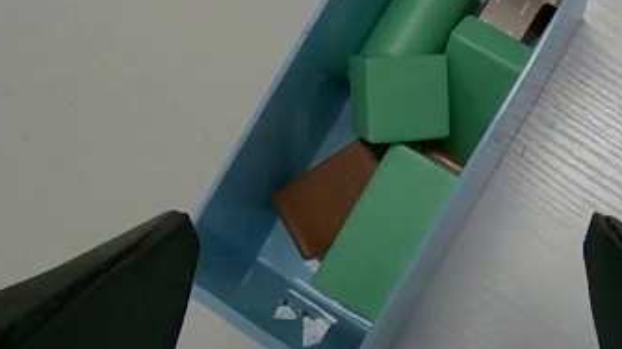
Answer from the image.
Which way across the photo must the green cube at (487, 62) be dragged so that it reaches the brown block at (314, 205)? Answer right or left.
left
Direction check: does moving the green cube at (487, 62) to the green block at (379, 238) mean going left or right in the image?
left
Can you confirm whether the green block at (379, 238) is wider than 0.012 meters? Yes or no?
Yes.
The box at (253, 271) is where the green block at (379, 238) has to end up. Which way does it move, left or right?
left
